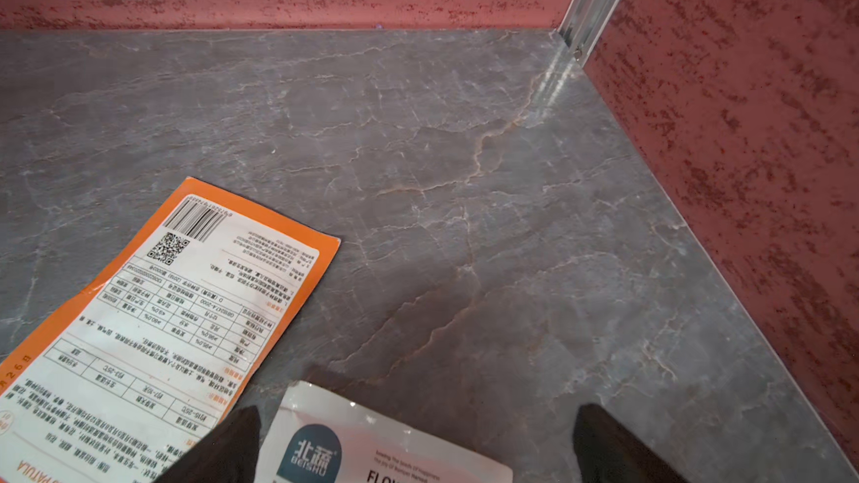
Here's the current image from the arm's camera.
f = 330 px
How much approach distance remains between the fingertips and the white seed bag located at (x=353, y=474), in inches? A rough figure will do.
1 inch
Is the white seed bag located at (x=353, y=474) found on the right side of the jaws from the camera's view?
No
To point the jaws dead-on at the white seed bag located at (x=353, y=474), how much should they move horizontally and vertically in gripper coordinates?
Left: 0.027 m, then down: 0.068 m
